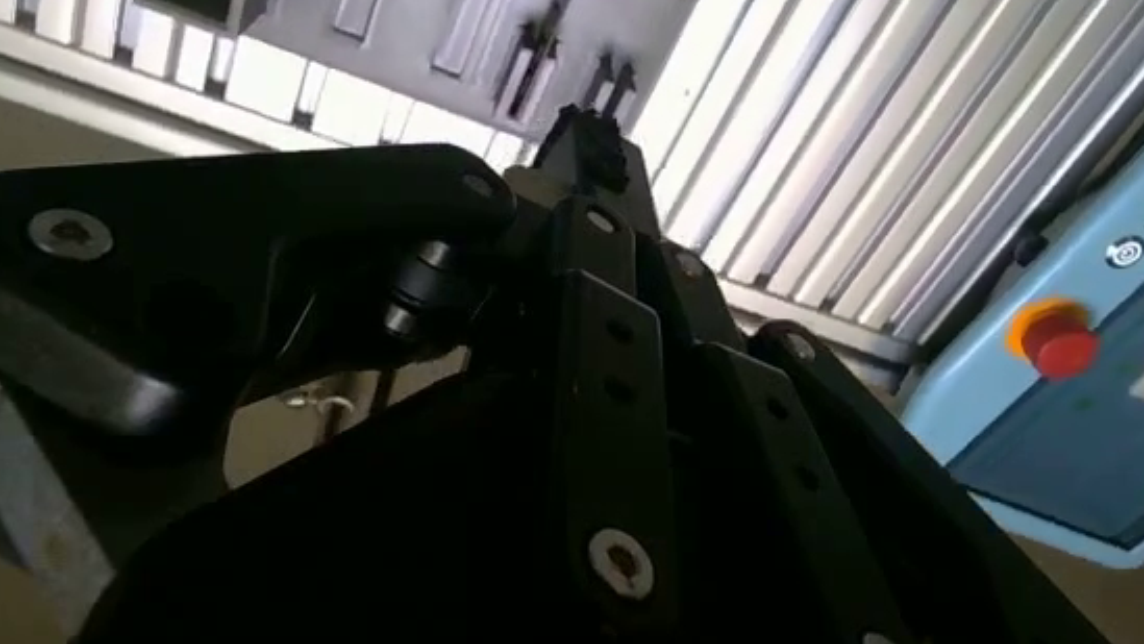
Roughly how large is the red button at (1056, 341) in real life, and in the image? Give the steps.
Physical span ≈ 3.0 cm
Opposite edges: (1036, 321), (1084, 370)
Span in the image = √((1084 - 1036)² + (370 - 321)²) = 69 px
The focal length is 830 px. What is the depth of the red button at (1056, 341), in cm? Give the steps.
Distance from the camera = focal length × physical span / span in the image = 830 × 3.0 / 69 = 36.1 cm
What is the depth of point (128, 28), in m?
0.35
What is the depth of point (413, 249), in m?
0.10
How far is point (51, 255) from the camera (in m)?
0.07
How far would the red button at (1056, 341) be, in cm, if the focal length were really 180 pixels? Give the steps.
Distance from the camera = focal length × physical span / span in the image = 180 × 3.0 / 69 = 7.8 cm
